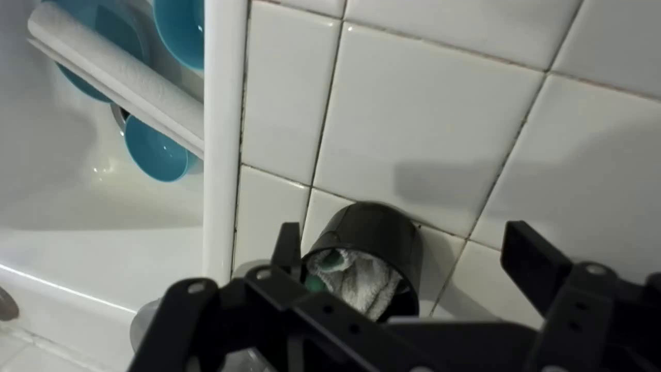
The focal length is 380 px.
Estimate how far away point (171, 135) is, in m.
0.430
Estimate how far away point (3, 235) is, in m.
0.523
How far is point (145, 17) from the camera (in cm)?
46.5
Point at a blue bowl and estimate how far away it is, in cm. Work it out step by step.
Pixel: (161, 156)
Endpoints: (124, 133), (185, 174)
Apparent size = sqrt((185 - 124)^2 + (174 - 133)^2) = 73 px
True size: about 9.5 cm
Distance from the camera = focal length * true size / apparent size = 380 * 9.5 / 73 = 49.5 cm
